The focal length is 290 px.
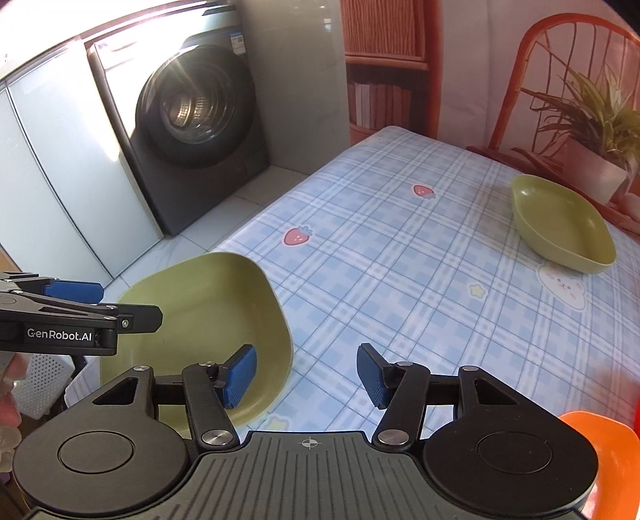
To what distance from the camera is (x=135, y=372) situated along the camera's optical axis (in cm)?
8.1

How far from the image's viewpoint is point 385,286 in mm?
238

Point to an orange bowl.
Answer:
[600,448]

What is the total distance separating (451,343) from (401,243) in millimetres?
107

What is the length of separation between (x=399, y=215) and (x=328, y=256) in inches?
3.66

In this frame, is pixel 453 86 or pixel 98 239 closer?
pixel 453 86

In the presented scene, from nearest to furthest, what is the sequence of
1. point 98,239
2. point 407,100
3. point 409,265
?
point 409,265
point 407,100
point 98,239

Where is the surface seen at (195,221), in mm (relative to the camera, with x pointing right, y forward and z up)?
(-462, 1179, 239)

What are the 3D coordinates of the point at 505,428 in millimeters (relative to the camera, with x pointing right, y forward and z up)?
(46, 52, -35)

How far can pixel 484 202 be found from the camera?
0.30 meters

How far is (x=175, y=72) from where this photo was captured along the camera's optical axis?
2.479 ft

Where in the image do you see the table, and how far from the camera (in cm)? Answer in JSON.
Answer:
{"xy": [400, 248], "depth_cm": 26.3}

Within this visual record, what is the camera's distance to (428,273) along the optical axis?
241 millimetres

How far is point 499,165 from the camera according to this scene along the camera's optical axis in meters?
0.36

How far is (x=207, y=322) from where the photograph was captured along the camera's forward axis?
0.742ft

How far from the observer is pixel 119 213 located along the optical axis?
0.93 m

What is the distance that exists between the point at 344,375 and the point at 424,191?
0.24 metres

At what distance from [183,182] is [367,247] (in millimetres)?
1001

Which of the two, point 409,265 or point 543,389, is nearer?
point 543,389
